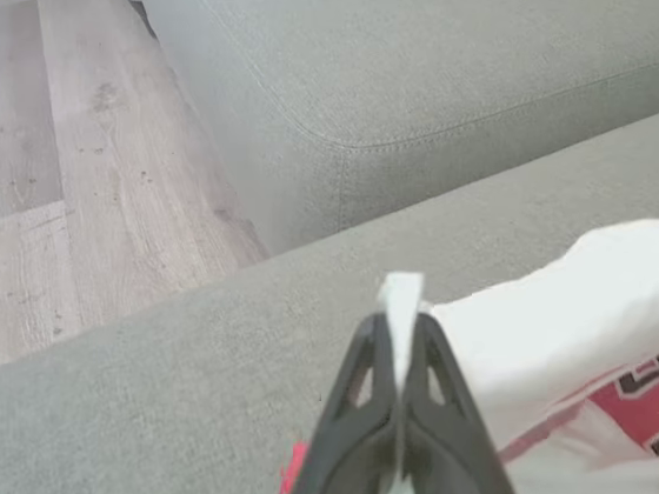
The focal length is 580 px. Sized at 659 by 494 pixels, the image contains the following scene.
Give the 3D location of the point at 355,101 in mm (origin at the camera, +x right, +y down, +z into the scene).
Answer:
(24, -129, 521)

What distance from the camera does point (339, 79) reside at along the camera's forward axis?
545 millimetres

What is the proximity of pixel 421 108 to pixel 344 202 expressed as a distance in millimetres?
107

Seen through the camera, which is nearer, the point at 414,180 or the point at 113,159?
the point at 414,180

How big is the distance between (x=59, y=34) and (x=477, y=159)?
1.546 m

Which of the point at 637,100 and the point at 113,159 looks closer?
the point at 637,100

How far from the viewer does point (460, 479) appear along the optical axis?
0.223 feet

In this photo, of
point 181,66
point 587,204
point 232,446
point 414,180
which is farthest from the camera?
point 181,66

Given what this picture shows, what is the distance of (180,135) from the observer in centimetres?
120.4

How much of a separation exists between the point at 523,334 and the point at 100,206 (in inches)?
40.63

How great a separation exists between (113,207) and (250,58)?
51.5 cm

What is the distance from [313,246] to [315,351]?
105 mm

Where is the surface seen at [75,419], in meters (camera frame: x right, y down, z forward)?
(-0.116, 0.080, 0.273)

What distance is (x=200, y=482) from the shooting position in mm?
231

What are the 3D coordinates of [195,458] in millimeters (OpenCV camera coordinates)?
(-55, 88, 241)

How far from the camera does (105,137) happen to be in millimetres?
1231

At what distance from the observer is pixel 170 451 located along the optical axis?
246mm

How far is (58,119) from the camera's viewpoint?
1.313m

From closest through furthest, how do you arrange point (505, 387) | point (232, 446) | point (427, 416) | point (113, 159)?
point (427, 416) → point (505, 387) → point (232, 446) → point (113, 159)

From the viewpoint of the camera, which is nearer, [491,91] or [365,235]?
[365,235]

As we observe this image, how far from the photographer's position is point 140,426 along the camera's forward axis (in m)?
0.260

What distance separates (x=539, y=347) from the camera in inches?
4.79

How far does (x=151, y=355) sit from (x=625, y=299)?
0.777ft
